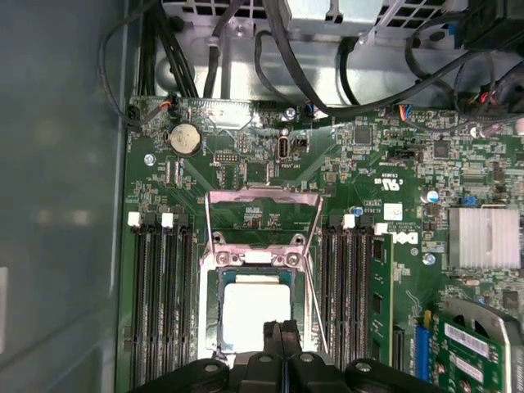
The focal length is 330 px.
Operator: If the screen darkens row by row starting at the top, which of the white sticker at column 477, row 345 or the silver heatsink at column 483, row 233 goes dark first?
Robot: The silver heatsink
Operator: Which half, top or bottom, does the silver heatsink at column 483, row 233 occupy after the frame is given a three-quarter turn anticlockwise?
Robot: Bottom
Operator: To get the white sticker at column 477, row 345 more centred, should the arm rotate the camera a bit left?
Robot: No
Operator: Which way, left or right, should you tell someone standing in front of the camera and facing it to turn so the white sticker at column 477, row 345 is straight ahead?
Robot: Left
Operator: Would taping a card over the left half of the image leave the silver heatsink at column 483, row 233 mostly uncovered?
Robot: Yes
